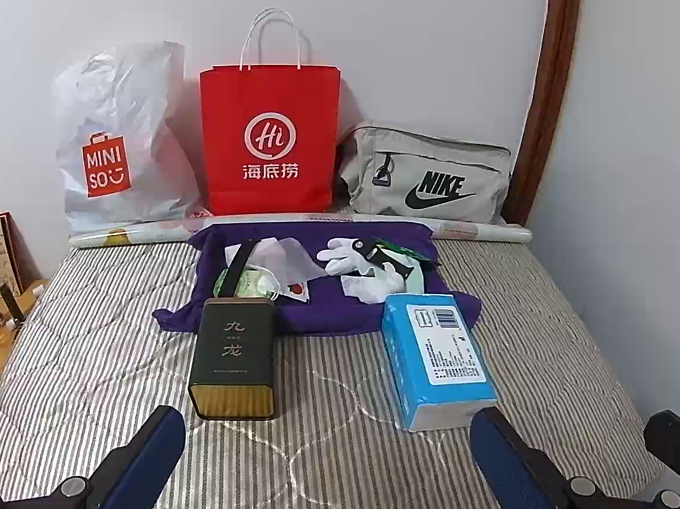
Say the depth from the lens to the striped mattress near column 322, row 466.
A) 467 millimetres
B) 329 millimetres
B
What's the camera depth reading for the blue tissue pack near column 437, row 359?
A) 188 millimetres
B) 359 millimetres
B
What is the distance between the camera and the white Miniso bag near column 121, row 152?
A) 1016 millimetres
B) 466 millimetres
B
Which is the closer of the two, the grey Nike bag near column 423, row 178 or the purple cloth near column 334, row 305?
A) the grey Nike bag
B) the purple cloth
B
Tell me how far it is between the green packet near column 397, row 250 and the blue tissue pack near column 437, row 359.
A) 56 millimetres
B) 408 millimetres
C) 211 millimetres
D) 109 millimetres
C
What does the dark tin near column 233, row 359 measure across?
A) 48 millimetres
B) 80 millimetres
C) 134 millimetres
B
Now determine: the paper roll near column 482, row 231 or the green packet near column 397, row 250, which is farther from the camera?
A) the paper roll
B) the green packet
A
